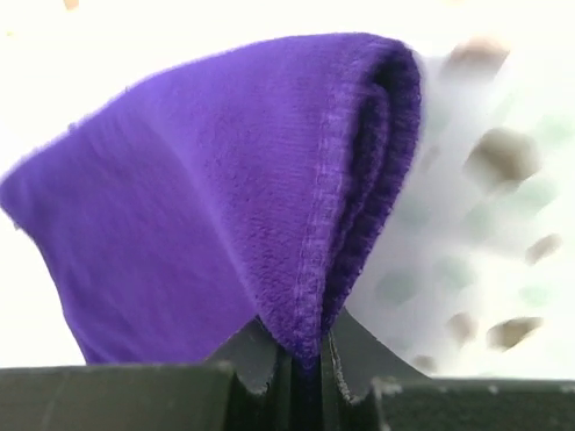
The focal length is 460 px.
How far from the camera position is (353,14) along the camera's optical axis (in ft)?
0.55

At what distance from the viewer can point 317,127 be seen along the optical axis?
10.3cm

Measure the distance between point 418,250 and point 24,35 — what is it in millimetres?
241

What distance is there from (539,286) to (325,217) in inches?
4.49

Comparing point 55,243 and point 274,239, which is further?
point 55,243

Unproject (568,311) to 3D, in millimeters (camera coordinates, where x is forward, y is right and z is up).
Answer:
(164, 105, -36)

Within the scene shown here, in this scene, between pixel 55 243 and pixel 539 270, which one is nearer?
pixel 539 270

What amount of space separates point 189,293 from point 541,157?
157 mm

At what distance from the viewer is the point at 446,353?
7.70 inches

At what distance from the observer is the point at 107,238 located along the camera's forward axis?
245 mm

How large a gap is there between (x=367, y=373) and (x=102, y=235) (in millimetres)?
207

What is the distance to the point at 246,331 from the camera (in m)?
0.10

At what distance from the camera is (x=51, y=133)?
27.9 cm

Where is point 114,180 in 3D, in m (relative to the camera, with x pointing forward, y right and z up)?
(0.222, -0.082, 0.016)

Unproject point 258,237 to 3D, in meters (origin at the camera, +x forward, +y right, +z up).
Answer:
(0.106, -0.007, -0.005)

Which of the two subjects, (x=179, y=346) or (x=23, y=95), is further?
(x=23, y=95)

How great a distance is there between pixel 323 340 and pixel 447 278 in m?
0.11

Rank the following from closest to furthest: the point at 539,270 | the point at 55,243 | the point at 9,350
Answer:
the point at 539,270 → the point at 55,243 → the point at 9,350

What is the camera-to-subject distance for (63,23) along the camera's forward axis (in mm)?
244

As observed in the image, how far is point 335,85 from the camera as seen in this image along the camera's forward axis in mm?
103

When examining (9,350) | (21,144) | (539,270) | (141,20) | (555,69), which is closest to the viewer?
(555,69)

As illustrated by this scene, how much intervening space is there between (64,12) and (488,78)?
20.9cm

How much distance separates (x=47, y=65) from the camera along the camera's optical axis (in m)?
0.26
